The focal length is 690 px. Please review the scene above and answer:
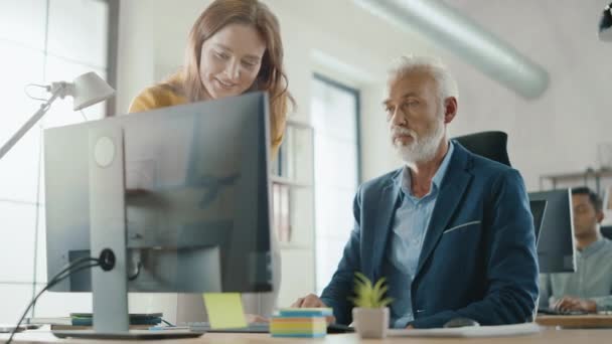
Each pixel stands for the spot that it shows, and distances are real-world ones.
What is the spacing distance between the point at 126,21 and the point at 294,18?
1557mm

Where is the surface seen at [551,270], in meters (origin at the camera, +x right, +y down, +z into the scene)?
(1.04, 0.42, 2.92)

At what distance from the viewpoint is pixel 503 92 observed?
21.3 feet

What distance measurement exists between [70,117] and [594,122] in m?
4.42

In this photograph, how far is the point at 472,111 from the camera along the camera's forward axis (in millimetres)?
6629

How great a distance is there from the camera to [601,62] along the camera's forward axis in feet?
19.8

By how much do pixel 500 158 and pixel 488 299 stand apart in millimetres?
672

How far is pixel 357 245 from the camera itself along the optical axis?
215cm

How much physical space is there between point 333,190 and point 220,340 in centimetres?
487

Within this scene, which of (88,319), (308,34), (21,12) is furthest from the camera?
(308,34)

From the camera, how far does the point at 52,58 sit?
12.5 feet

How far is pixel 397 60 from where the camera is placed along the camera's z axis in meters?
2.12

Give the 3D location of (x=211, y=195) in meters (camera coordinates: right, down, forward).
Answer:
(-0.16, 0.04, 1.17)

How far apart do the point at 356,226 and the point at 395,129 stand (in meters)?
0.33

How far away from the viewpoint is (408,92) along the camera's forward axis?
211 centimetres

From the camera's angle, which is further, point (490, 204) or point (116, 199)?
point (490, 204)

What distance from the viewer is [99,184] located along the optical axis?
131cm

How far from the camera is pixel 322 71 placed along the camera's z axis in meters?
5.93

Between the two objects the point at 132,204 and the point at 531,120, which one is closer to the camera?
the point at 132,204

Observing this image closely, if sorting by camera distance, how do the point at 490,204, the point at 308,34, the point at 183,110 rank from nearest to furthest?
the point at 183,110, the point at 490,204, the point at 308,34

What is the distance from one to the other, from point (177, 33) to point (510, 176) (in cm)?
284

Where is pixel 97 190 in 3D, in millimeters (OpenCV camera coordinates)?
(-398, 35, 1306)

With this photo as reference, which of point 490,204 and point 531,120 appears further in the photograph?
point 531,120
